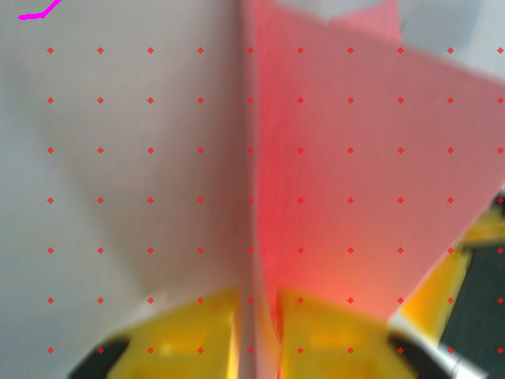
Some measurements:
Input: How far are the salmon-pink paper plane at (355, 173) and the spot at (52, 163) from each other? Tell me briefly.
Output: Around 0.098 m, point to point.
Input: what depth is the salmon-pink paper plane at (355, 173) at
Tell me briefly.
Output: Depth: 0.118 m.
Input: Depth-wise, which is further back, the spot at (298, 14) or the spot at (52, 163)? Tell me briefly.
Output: The spot at (298, 14) is the more distant one.
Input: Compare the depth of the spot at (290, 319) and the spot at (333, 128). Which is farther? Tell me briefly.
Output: The spot at (333, 128) is the farther one.
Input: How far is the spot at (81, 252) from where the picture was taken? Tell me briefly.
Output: 0.078 m or so.
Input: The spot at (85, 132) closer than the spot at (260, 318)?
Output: Yes.
